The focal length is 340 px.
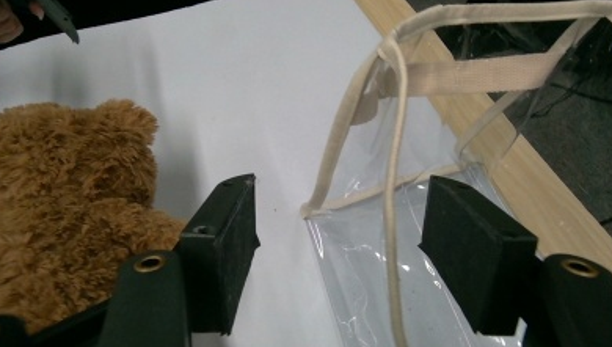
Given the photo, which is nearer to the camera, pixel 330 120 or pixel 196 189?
pixel 196 189

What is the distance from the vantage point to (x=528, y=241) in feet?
0.221

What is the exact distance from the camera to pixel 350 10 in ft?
1.665

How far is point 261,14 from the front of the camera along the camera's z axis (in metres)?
0.505

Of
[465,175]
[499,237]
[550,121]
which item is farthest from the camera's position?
[550,121]

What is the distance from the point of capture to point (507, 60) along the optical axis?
242 millimetres

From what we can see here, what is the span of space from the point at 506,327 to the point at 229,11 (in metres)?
0.540

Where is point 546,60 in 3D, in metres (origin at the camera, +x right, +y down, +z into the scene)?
(0.172, -0.081, 0.241)

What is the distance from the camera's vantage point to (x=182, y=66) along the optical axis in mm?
452

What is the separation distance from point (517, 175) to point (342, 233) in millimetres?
208

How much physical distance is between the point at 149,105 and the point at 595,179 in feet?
4.508

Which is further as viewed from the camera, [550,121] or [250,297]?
[550,121]

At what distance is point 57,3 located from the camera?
0.998 feet

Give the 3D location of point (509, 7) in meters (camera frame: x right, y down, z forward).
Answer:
(0.129, -0.106, 0.215)

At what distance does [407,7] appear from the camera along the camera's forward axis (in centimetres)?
54.1

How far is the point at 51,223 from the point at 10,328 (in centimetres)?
18.9

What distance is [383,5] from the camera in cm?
54.2

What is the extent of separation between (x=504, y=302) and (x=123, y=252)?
0.221 m

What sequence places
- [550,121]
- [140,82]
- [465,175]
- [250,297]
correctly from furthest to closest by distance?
[550,121]
[140,82]
[465,175]
[250,297]

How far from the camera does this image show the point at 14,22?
344mm

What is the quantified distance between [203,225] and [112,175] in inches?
8.52

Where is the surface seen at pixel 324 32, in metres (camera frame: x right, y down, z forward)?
(0.026, -0.200, 0.483)

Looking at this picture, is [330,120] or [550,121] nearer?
[330,120]
